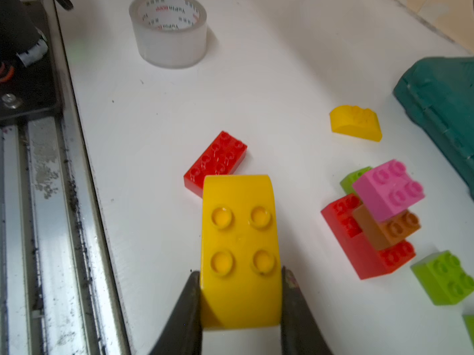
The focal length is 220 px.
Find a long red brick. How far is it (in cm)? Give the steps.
Pixel: (216, 162)
Endpoints: (193, 192), (237, 140)
Size in the image = √((237 - 193)² + (192 - 140)²) = 68 px
True size ≈ 6.5 cm
Depth = focal length · true size / size in the image = 220 · 6.5 / 68 = 21.0 cm
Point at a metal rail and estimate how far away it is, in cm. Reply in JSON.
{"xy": [54, 206], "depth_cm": 18.6}
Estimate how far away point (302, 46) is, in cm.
37.7
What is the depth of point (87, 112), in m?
0.239
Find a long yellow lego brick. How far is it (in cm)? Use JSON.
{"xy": [240, 240], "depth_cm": 9.0}
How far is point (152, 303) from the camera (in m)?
0.164
